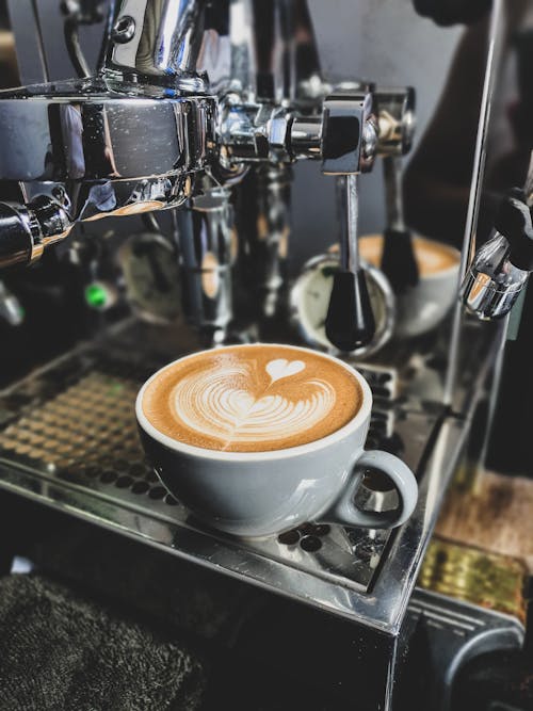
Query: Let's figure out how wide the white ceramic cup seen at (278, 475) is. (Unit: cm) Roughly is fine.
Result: The white ceramic cup seen at (278, 475): about 11cm.
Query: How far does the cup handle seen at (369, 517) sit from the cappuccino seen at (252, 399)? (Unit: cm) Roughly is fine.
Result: Roughly 8cm in a straight line.
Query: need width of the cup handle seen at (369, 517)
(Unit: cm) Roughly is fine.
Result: My estimate is 3cm.
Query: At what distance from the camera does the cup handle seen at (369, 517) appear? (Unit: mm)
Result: About 445mm.
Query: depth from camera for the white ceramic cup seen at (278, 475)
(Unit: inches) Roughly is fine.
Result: Depth: 16in.
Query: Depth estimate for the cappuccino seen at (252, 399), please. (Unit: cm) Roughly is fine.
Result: Maybe 46cm.
